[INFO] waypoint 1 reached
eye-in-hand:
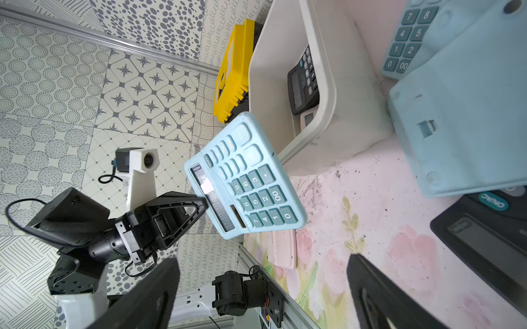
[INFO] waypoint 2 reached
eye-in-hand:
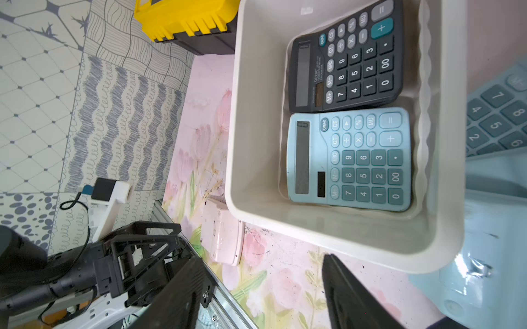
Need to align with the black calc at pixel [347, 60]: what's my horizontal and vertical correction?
right: 11.5 cm, up: 9.0 cm
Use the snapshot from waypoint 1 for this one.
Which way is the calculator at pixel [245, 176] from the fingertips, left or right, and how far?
left: 1.8 cm
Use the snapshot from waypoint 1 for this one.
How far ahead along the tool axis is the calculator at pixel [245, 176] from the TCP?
10.1 cm
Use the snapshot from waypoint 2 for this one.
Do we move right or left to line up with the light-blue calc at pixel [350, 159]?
right
